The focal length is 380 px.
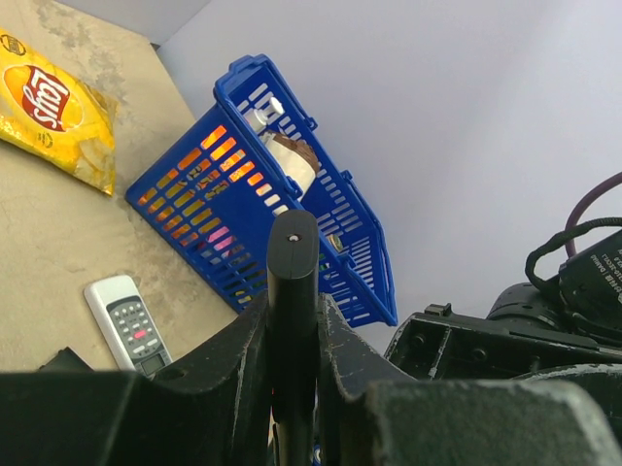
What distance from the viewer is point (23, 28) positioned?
0.477 metres

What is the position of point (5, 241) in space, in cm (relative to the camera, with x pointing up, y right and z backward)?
(-0.5, -28.2, -33.9)

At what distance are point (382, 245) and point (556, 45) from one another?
44.2 cm

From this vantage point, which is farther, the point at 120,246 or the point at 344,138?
the point at 344,138

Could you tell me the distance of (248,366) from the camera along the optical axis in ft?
0.283

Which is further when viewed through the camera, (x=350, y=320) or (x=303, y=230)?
(x=350, y=320)

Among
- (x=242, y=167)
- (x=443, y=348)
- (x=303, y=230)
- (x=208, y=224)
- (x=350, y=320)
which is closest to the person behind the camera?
(x=303, y=230)

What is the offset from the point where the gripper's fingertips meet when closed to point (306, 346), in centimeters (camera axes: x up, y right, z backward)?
(-0.7, 0.5, 4.1)

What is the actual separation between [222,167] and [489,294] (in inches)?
22.45

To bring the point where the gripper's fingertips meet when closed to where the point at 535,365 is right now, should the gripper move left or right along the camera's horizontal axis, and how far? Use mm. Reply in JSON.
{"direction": "right", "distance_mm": 107}

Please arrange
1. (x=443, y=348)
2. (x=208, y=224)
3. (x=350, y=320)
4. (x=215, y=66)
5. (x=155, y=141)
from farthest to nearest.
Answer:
(x=215, y=66) → (x=155, y=141) → (x=350, y=320) → (x=208, y=224) → (x=443, y=348)

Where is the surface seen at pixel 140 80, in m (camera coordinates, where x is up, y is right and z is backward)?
(0.271, -0.307, -0.651)

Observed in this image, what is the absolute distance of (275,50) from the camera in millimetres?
741

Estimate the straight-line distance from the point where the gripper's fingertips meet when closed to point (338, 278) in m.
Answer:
0.355

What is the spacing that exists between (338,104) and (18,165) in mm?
525

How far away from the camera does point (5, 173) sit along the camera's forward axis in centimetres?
36.8

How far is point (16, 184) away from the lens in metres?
0.371

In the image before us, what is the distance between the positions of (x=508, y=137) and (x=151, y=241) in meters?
0.612

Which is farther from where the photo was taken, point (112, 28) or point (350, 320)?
point (112, 28)

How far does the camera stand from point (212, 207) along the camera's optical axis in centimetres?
47.3

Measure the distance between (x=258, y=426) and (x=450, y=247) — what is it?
2.265ft

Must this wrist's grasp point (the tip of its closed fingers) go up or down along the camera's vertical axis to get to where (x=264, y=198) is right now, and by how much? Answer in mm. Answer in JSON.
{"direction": "up", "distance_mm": 69}

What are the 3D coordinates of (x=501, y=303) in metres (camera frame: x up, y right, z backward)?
(-0.046, 0.124, -0.254)

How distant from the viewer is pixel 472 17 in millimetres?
642

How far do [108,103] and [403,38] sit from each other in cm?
50.2

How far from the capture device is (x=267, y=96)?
0.635 m

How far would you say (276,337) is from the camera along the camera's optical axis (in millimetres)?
106
